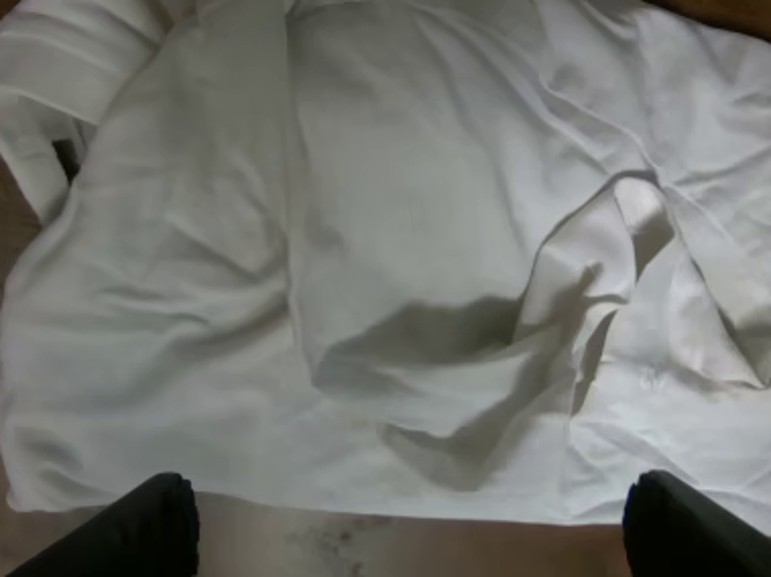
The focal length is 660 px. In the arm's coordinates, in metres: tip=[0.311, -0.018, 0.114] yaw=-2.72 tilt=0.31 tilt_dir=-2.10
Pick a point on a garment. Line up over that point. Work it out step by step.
Garment: pixel (487, 250)
Spot straight below the gripper: (323, 300)
Gap right in the picture ≈ 0.047 m
Gap up in the picture ≈ 0.013 m
Picture right, in the arm's axes = (cos(yaw), sin(yaw)) = (cos(-2.72), sin(-2.72)) = (-0.912, -0.409)
Picture up, in the arm's axes = (-sin(yaw), cos(yaw)) = (0.409, -0.912)
Move = gap right · picture right + gap up · picture up = 0.047 · (-0.912, -0.409) + 0.013 · (0.409, -0.912) = (-0.038, -0.031) m
Target = tip + move = (0.311, -0.018) + (-0.038, -0.031) = (0.273, -0.049) m
Length of the move = √((-0.038)² + (-0.031)²) = 0.049 m
Lined up already (within 0.02 m)? 0.049 ≥ 0.02, so no
